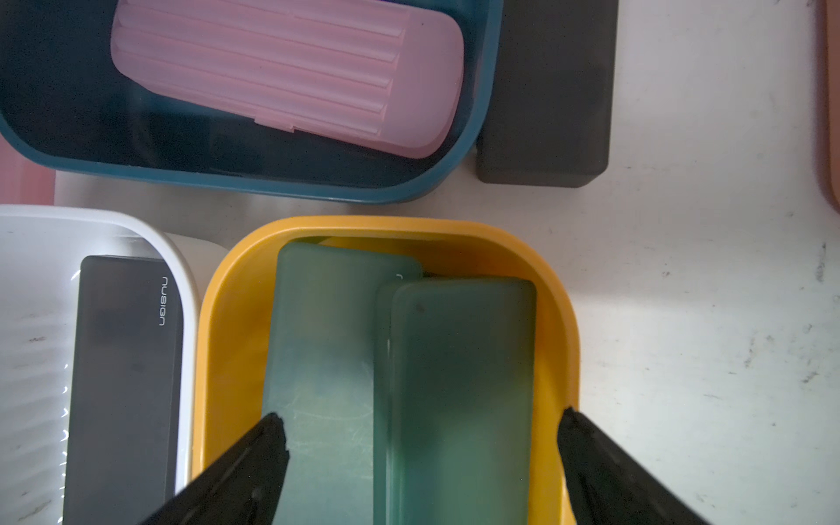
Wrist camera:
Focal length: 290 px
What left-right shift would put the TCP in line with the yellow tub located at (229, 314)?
Something like 9.0 centimeters to the left.
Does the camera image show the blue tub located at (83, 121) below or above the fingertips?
The blue tub located at (83, 121) appears above the fingertips in the camera image.
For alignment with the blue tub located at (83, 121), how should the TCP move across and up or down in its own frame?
Shift 19.9 centimeters to the left and 7.9 centimeters up.
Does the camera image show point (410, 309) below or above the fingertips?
Point (410, 309) appears above the fingertips in the camera image.
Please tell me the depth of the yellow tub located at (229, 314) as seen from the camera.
Its depth is about 13.6 centimeters.
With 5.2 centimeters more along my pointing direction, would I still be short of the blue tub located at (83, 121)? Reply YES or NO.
YES.
